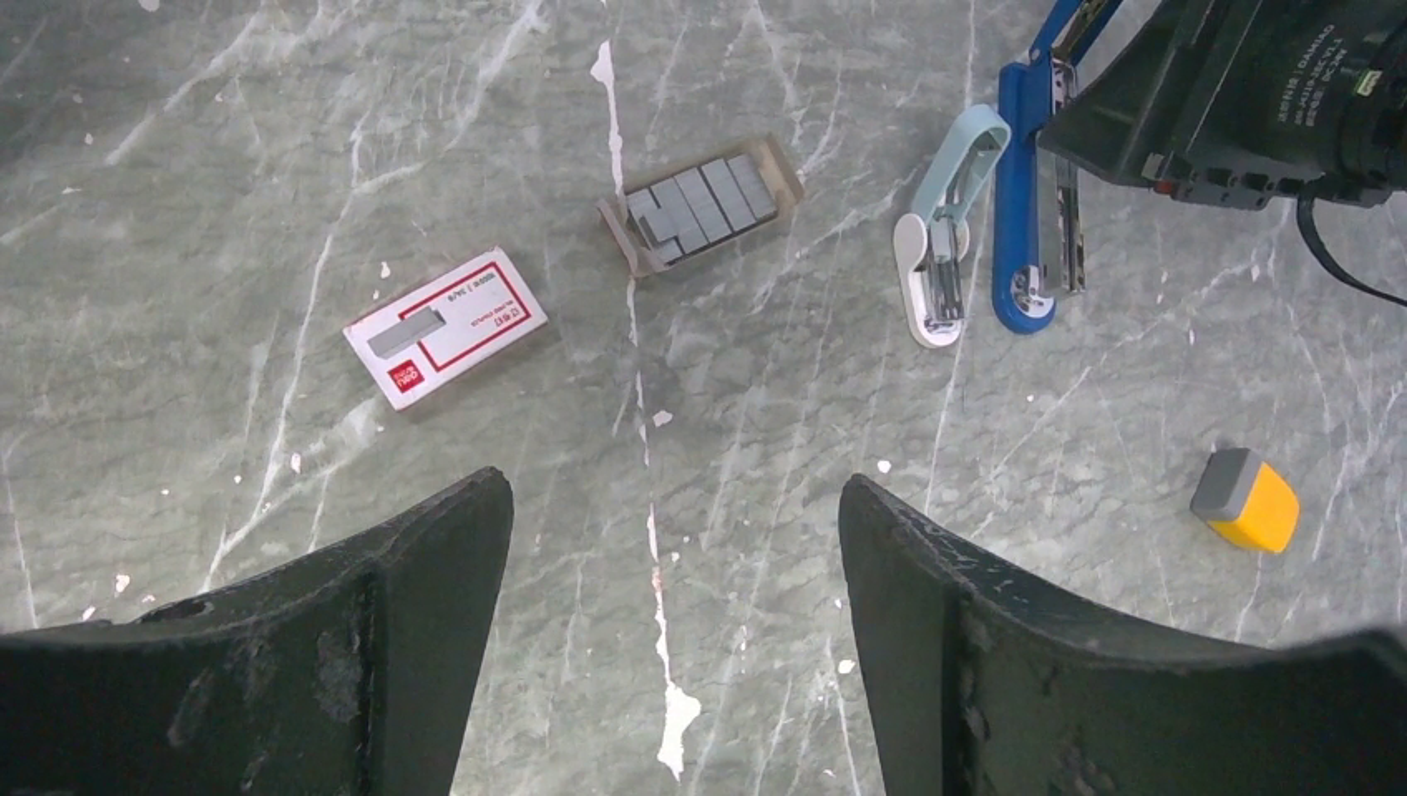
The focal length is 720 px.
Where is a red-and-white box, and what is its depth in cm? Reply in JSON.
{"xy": [472, 310], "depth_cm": 28.2}
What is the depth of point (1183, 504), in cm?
40.4
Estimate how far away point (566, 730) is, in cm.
28.8
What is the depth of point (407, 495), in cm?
28.1
